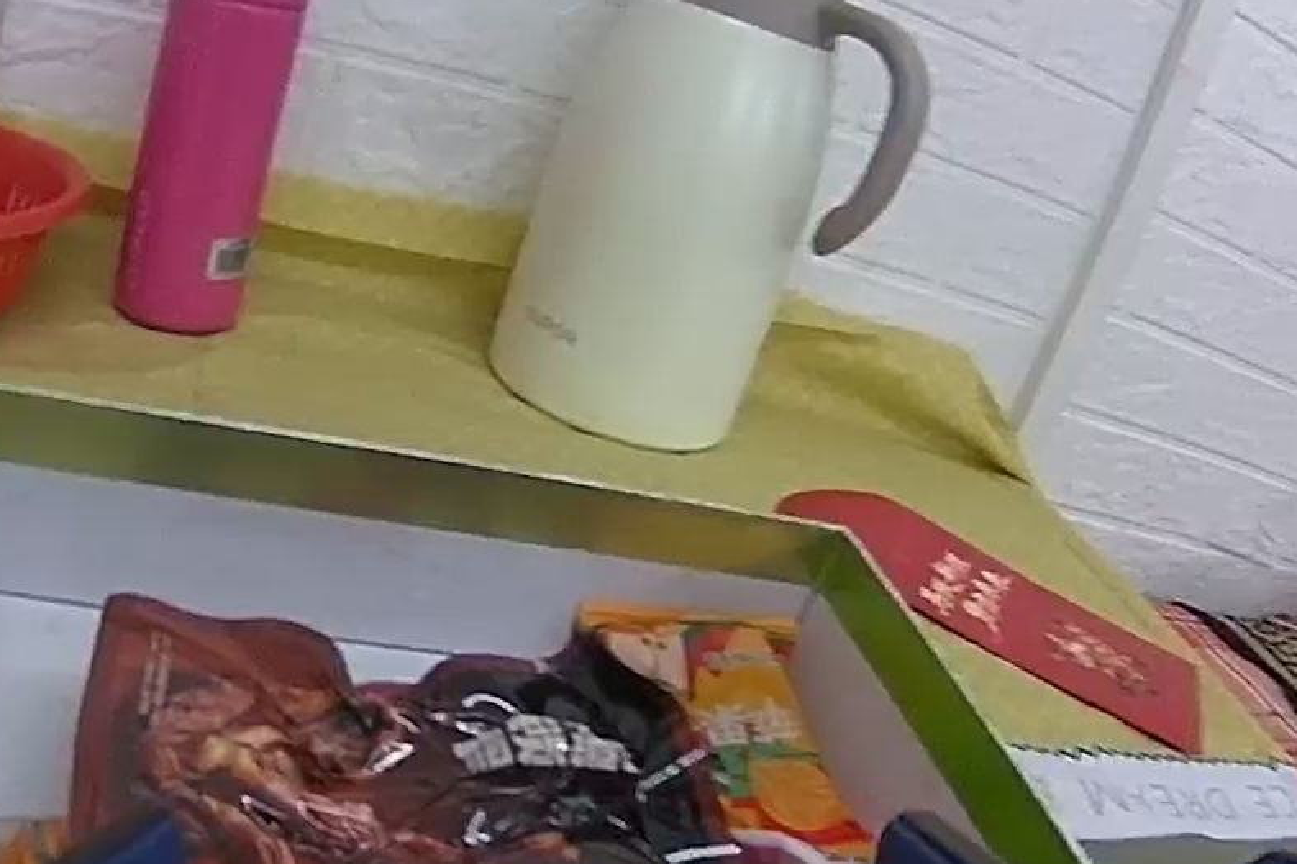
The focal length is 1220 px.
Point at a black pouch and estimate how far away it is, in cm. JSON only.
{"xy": [564, 753], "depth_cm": 27.2}
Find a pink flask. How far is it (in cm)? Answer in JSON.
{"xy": [220, 113], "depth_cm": 51.1}
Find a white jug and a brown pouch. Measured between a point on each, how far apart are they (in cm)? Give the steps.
White jug: at (679, 179), depth ≈ 54.7 cm
Brown pouch: at (253, 753), depth ≈ 25.0 cm
Gap in the image plane ≈ 24.2 cm
Depth gap = 54.7 − 25.0 = 29.7 cm
Distance = √(gap in the image plane² + depth gap²) = √(24.2² + 29.7²) = 38.3 cm
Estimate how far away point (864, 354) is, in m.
0.72
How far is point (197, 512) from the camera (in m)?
0.34
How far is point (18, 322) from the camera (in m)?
0.51
